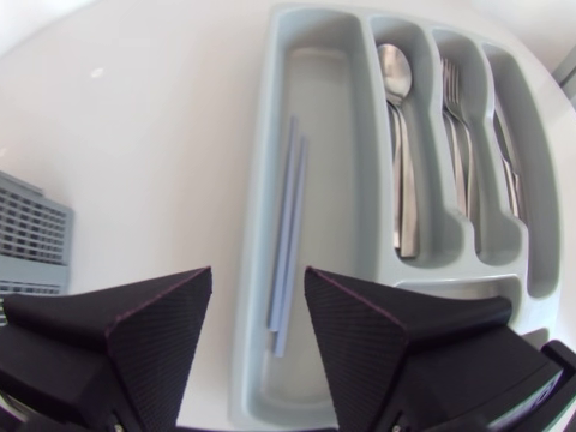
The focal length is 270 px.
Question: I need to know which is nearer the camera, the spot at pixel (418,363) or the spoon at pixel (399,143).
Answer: the spot at pixel (418,363)

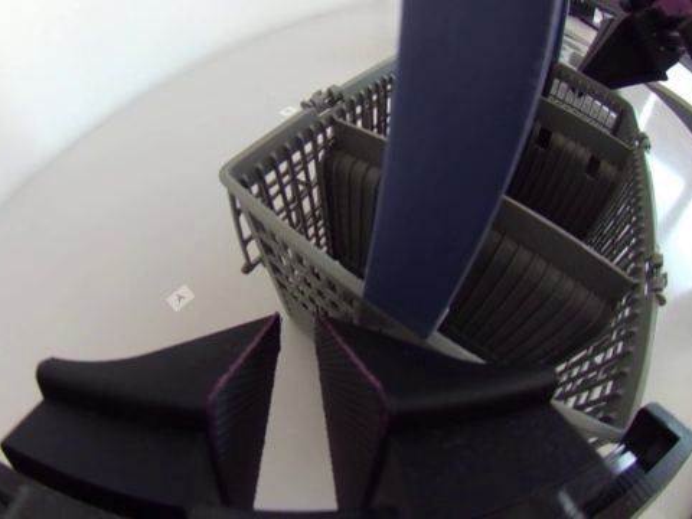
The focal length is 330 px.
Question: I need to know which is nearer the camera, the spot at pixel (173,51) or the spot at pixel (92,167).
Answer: the spot at pixel (92,167)

